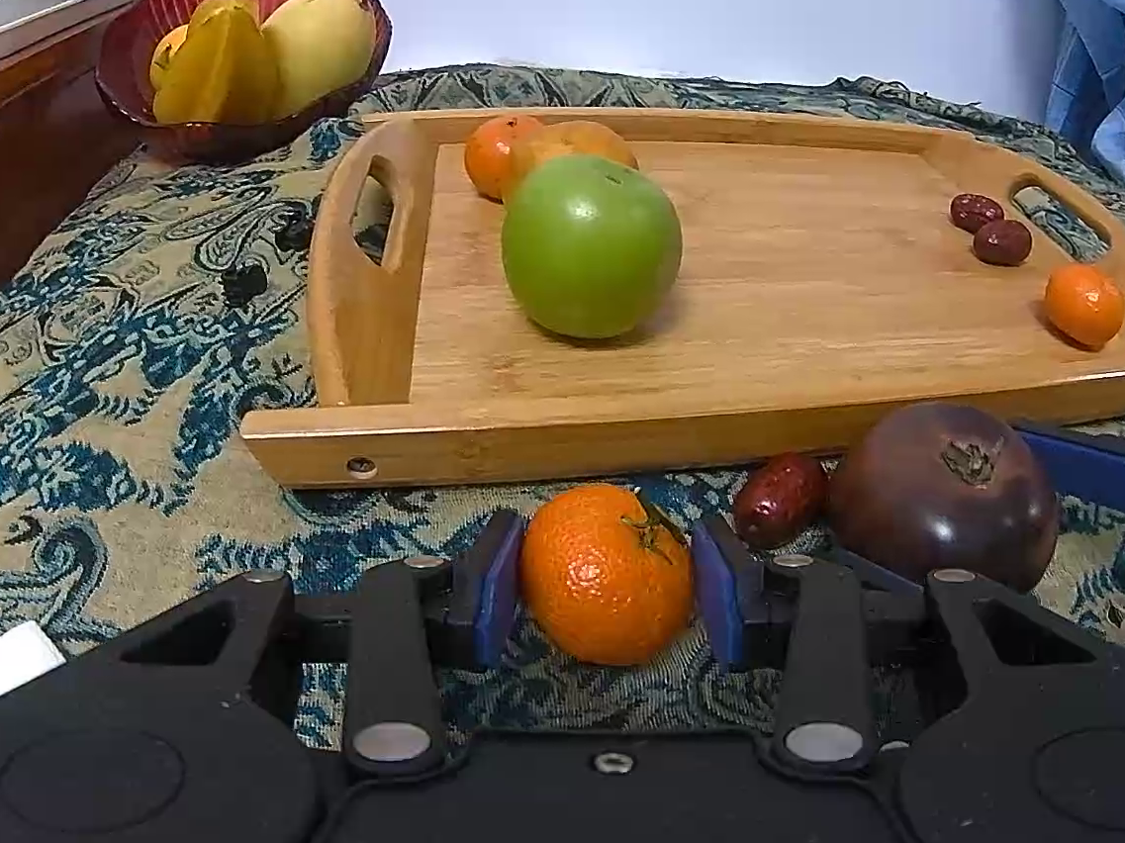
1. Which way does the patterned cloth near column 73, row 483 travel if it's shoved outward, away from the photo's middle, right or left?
Left.
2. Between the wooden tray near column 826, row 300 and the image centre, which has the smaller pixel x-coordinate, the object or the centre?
The centre.
